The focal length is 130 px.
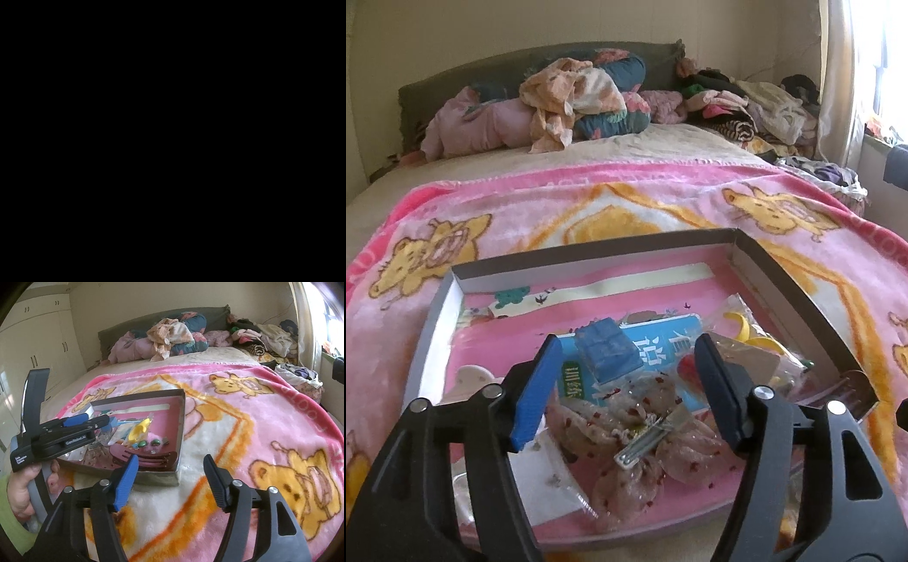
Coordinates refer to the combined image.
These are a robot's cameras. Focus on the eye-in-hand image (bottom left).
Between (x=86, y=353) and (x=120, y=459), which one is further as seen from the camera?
(x=86, y=353)

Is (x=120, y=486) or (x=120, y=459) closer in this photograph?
(x=120, y=486)

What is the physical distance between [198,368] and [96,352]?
248.0 centimetres

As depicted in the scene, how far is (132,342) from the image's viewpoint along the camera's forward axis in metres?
1.108

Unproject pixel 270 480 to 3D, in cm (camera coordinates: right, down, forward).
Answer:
(13.9, 7.9, 13.1)

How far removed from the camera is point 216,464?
0.178 metres

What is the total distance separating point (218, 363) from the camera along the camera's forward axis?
0.587 meters

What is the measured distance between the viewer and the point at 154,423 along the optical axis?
0.281m

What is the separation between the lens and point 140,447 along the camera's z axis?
0.639 ft

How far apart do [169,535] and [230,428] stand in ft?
0.658

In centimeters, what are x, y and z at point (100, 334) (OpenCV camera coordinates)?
(-124.8, -156.4, 168.4)

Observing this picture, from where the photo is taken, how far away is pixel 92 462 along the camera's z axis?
0.649ft

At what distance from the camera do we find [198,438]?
229 millimetres

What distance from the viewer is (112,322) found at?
5.400 ft

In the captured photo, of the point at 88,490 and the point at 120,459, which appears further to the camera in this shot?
the point at 120,459

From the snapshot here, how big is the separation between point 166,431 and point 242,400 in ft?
0.688

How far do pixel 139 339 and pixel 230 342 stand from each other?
103.8cm

